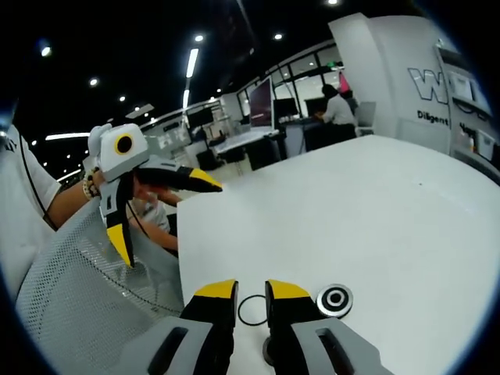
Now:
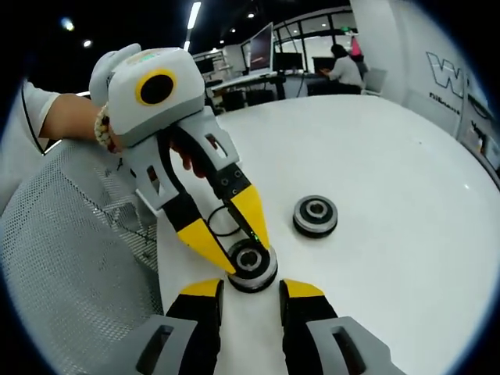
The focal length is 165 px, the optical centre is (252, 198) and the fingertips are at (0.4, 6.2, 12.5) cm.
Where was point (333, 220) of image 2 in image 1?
[350, 303]
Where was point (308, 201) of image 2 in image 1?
[328, 291]
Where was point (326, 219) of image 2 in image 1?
[344, 305]
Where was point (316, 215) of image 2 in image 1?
[335, 304]
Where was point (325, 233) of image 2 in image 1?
[343, 315]
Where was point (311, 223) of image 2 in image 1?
[331, 311]
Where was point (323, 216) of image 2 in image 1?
[341, 304]
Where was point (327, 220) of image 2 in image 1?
[345, 306]
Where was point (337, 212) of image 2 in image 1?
[352, 295]
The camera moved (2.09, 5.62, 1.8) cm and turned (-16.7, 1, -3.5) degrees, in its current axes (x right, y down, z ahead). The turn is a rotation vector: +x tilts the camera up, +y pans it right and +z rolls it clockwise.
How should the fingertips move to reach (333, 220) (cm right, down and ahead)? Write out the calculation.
Match in image 1: (350, 303)
Lens distortion: too large to triangulate
Estimated depth: about 13.2 cm
Right of the camera: about 7.2 cm
Down from the camera: about 1.9 cm
From the fingertips = (right, down, depth) - fingertips = (7.2, 1.9, 13.2) - (0.4, 6.2, 12.5) = (6.8, -4.3, 0.7) cm
Would the fingertips close on that exact spot? no
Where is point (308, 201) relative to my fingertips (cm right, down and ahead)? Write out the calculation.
Match in image 1: (328, 291)
Lens distortion: too large to triangulate
Estimated depth: about 15.2 cm
Right of the camera: about 5.4 cm
Down from the camera: about 0.2 cm
From the fingertips = (right, down, depth) - fingertips = (5.4, 0.2, 15.2) - (0.4, 6.2, 12.5) = (5.0, -6.0, 2.7) cm
Would the fingertips close on that exact spot? no
